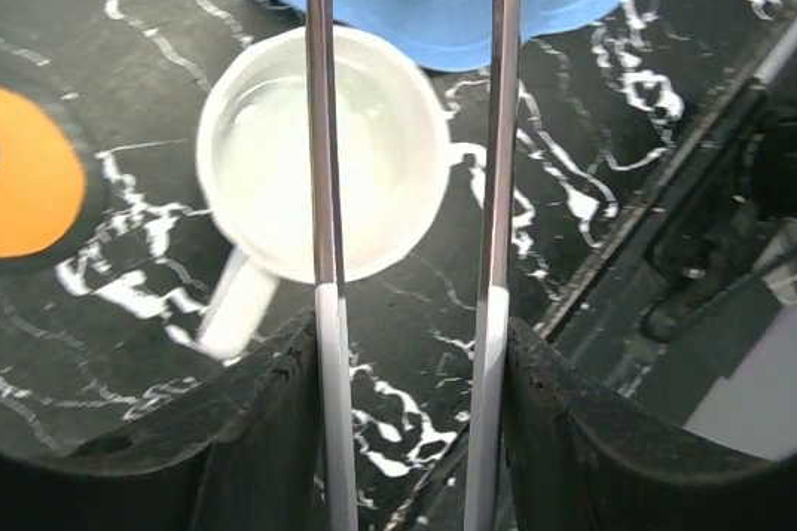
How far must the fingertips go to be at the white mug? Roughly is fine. 12 centimeters
